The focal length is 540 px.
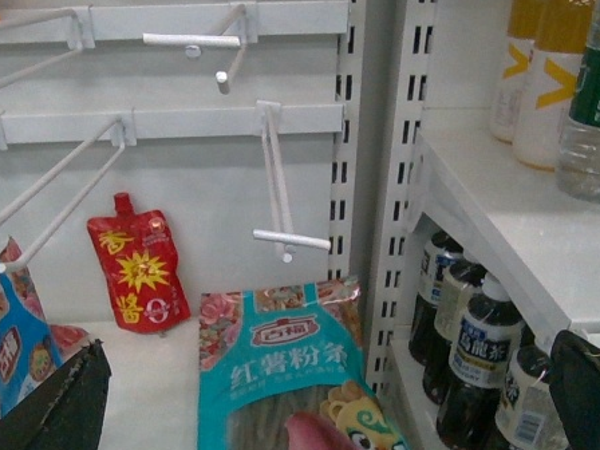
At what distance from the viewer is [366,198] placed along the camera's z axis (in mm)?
671

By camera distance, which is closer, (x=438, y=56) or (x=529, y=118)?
(x=529, y=118)

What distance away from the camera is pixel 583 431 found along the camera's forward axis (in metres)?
0.092

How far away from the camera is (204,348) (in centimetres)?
61.0

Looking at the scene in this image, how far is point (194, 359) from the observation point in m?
0.616

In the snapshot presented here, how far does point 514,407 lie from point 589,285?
0.165m

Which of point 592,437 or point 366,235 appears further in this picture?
point 366,235

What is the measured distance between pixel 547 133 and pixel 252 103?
280 mm

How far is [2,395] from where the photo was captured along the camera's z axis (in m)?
0.358

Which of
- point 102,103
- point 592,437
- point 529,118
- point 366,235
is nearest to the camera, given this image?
point 592,437

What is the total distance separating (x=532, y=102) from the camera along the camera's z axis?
0.479m

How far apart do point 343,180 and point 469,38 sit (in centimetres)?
20.0

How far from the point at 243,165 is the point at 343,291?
0.661ft

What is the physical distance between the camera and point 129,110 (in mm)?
530

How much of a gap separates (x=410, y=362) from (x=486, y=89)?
1.144ft

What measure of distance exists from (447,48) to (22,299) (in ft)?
1.534

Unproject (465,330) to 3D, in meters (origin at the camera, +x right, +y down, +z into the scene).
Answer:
(0.156, 0.101, 0.514)

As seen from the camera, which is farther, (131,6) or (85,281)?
(85,281)

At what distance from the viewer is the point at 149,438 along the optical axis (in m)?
0.514

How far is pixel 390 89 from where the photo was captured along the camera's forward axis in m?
0.601

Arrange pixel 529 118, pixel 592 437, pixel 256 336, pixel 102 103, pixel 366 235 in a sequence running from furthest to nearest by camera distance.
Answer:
pixel 366 235
pixel 256 336
pixel 102 103
pixel 529 118
pixel 592 437

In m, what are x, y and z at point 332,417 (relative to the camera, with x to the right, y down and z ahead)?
(0.029, 0.175, 0.484)

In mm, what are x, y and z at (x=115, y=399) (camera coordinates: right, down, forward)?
(-196, 187, 557)
